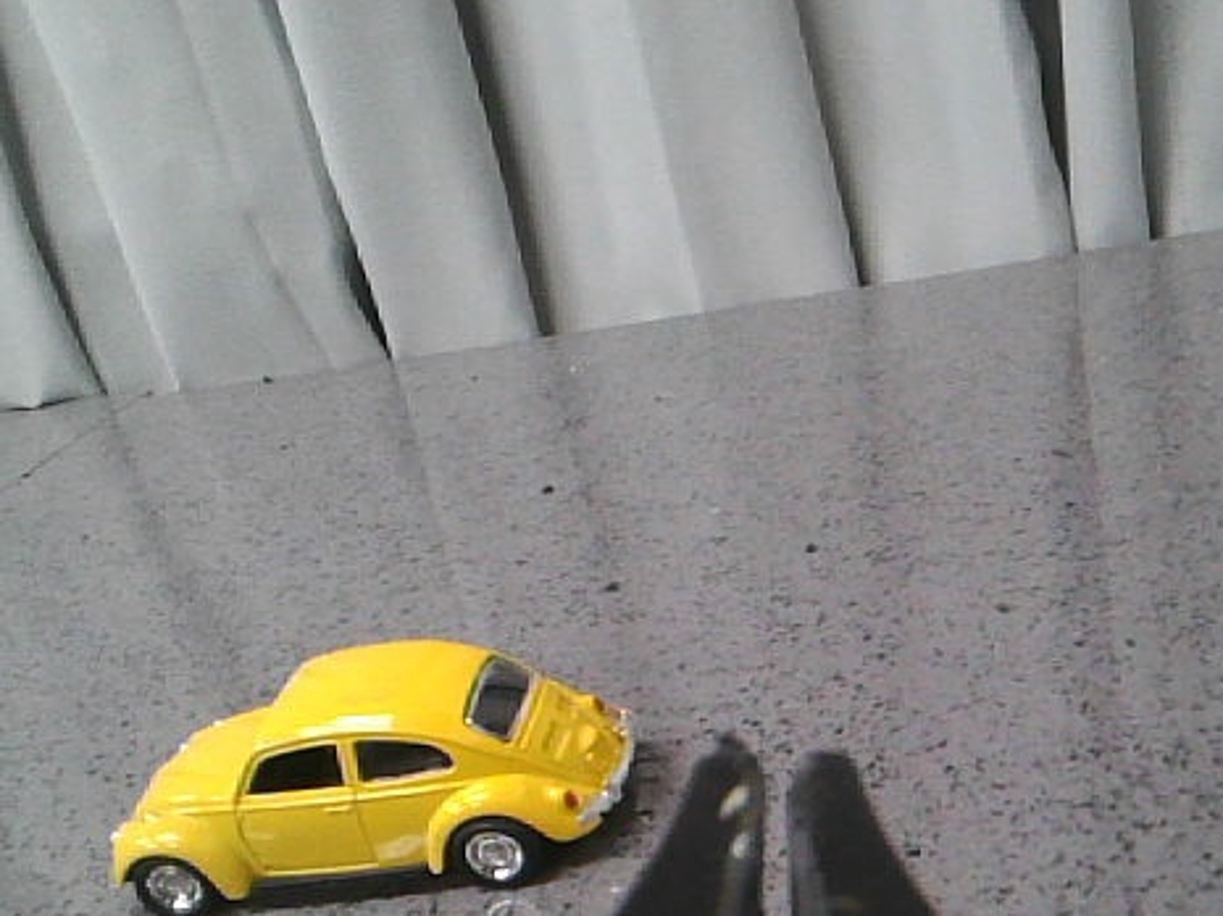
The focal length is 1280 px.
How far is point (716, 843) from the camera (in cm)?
9.5
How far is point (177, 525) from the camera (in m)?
0.493
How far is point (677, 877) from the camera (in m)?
0.090
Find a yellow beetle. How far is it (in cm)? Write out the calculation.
Location: (432, 756)
Endpoints: (143, 796), (632, 744)
Size in pixels = sqrt((632 - 143)**2 + (796 - 744)**2) = 492 px
True size ~ 10.3 cm
Depth = focal length * true size / size in pixels = 1280 * 10.3 / 492 = 26.8 cm
